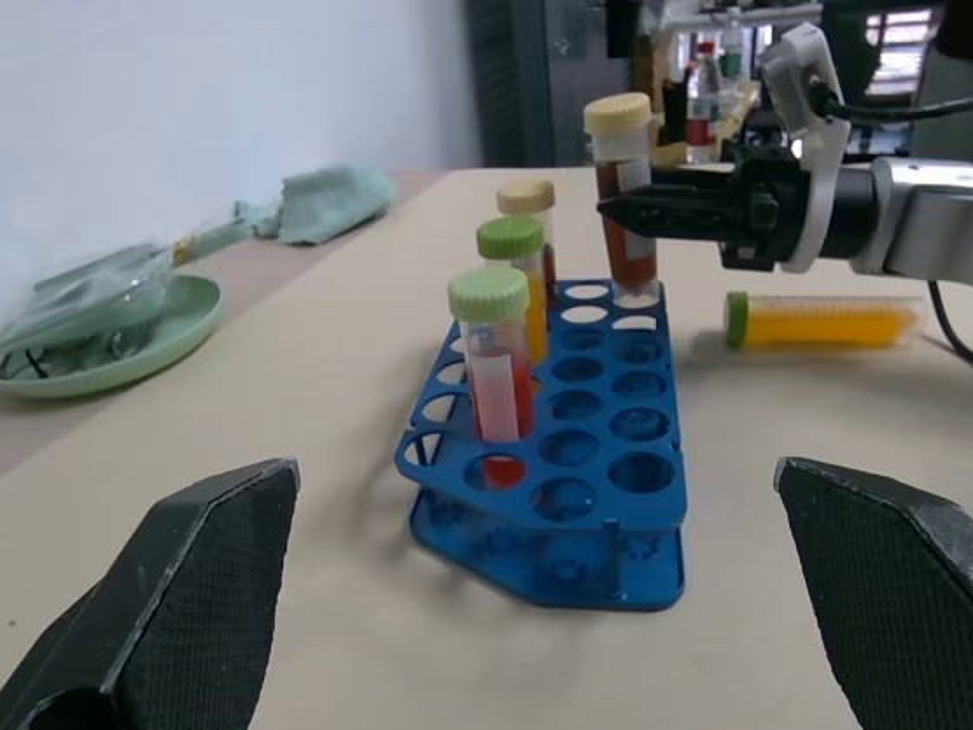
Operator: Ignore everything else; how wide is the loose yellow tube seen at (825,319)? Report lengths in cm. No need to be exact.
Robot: 3
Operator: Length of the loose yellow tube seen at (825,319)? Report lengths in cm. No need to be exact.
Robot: 11
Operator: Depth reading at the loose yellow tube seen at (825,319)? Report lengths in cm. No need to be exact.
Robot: 43
